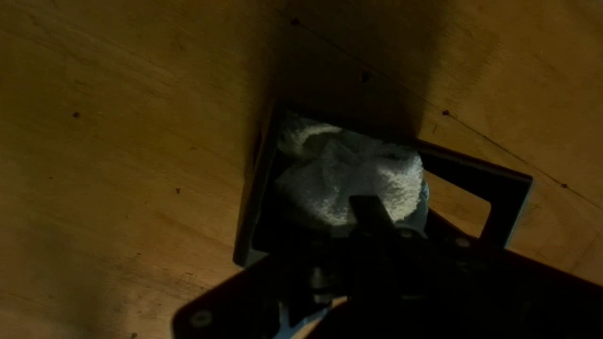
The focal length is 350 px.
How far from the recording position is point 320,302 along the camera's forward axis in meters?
0.122

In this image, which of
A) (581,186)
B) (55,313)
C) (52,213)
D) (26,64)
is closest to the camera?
(26,64)

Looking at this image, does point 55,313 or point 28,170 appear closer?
point 28,170

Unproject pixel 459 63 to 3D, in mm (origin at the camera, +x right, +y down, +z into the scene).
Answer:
(128, -89, 283)

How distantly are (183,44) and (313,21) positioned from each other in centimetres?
9.8

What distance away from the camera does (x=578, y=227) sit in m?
0.339

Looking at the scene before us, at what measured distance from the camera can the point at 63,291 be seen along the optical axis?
0.965 feet

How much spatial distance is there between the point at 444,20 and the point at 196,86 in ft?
0.658

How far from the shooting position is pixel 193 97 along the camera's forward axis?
10.46 inches

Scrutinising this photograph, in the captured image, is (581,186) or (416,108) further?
(581,186)

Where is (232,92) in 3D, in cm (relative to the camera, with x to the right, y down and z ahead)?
(-5.5, -6.1, 26.8)

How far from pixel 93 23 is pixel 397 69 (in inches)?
8.98

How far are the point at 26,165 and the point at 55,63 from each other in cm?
8.2

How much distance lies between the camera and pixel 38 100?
10.00 inches

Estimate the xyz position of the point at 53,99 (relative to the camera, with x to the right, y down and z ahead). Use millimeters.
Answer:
(-183, -53, 255)

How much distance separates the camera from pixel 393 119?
0.289m

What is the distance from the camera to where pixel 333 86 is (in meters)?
0.276

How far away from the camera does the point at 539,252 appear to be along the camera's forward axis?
1.119 feet

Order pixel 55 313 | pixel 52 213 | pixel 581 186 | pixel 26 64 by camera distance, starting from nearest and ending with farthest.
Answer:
pixel 26 64 → pixel 52 213 → pixel 55 313 → pixel 581 186

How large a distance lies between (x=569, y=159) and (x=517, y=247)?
0.095 meters

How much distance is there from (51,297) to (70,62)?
0.646 feet

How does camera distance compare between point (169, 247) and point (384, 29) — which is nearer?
point (384, 29)

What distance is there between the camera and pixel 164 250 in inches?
11.61
